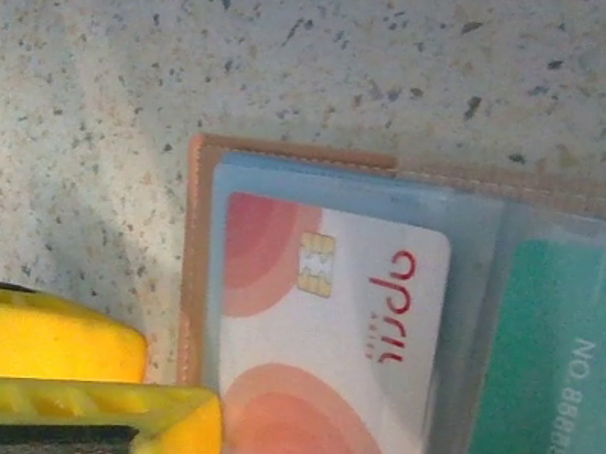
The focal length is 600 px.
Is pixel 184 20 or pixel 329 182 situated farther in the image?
pixel 184 20

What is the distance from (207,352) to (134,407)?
0.026m

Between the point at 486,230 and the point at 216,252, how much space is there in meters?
0.059

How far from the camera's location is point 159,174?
0.165 m

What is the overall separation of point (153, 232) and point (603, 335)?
0.389 feet

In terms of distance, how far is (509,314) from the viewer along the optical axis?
9.5 centimetres

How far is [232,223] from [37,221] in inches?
4.34

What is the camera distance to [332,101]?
0.419 feet

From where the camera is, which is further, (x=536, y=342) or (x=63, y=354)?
(x=63, y=354)

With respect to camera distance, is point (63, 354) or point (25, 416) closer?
point (25, 416)

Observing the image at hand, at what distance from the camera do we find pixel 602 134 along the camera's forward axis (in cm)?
9.3

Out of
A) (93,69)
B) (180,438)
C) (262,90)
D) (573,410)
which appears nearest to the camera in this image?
(573,410)

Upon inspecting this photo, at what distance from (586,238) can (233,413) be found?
0.080 metres

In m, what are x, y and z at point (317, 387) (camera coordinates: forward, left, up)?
(0.113, -0.003, -0.031)

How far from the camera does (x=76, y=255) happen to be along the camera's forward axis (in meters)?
0.192

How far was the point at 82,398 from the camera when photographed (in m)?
0.110

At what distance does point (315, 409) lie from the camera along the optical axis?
0.370 feet

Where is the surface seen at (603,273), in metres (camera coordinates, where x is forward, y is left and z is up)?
(0.088, -0.046, -0.007)

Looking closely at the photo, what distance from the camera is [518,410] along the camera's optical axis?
91 millimetres

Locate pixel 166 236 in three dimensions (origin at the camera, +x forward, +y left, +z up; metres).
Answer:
(0.162, 0.037, -0.003)

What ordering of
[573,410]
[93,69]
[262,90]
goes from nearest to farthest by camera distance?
1. [573,410]
2. [262,90]
3. [93,69]

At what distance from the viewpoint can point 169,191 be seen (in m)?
0.162

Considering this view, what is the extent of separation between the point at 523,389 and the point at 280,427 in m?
0.050
